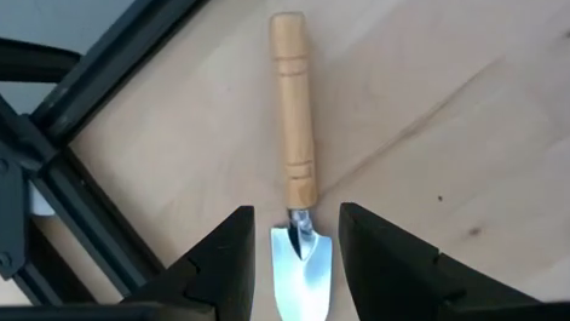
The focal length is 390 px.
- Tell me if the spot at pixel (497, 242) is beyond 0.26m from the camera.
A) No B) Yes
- A
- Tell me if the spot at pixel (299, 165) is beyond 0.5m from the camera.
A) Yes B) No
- B
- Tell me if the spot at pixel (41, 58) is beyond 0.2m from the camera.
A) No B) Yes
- B
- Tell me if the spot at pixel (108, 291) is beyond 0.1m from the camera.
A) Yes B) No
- A
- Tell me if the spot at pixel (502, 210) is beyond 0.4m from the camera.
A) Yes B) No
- B
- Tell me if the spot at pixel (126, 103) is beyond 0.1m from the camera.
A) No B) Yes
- B
